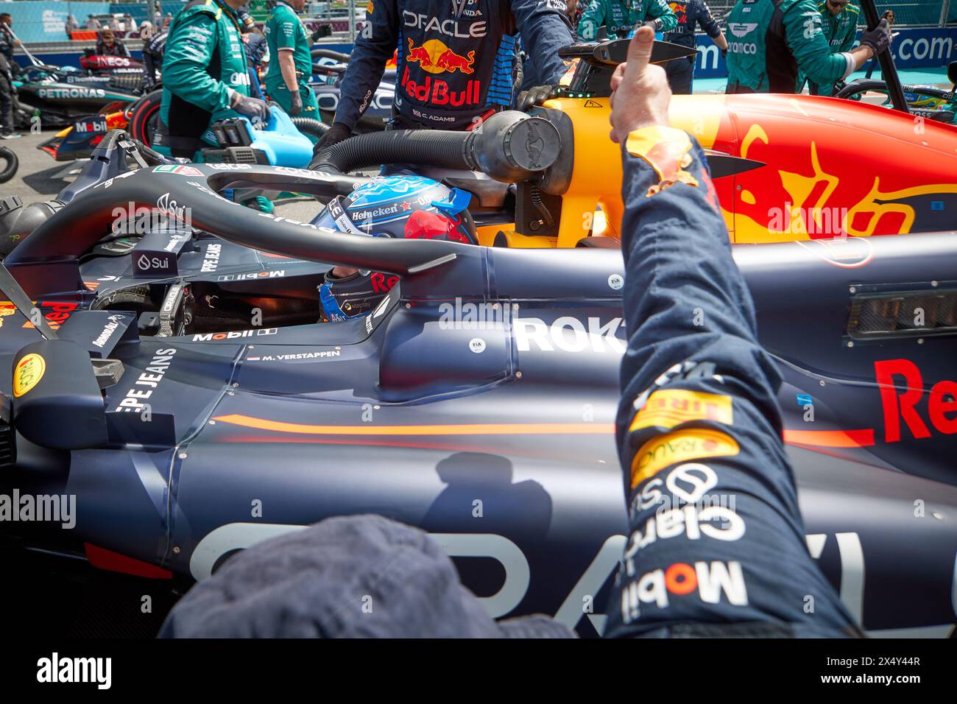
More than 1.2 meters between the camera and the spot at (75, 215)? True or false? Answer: True
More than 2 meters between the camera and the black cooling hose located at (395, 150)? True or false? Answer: True
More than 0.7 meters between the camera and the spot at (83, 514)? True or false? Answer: True
